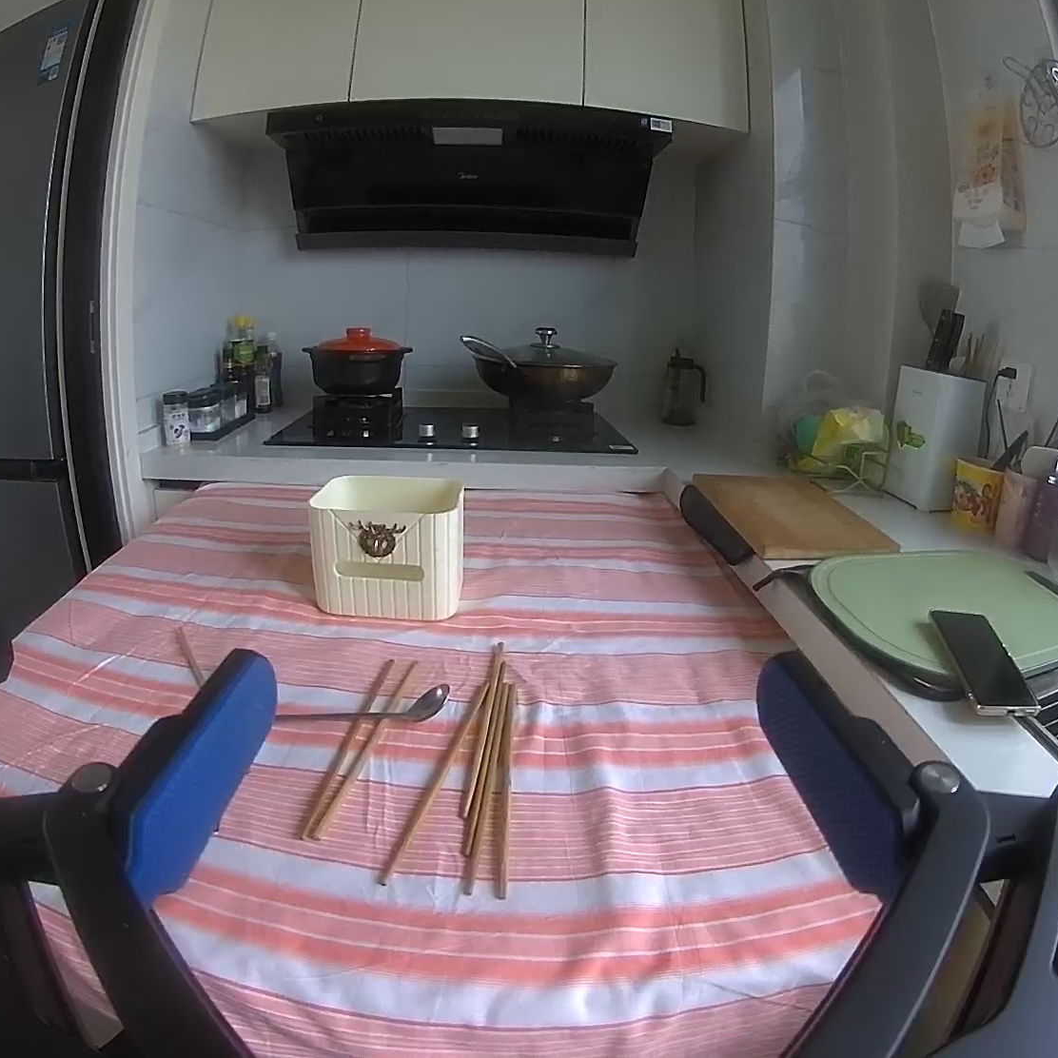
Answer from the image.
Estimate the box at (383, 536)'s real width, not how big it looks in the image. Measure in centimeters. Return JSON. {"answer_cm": 16.1}
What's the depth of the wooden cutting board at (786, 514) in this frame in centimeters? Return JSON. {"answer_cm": 76.6}
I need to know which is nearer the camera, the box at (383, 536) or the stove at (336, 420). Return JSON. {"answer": "box"}
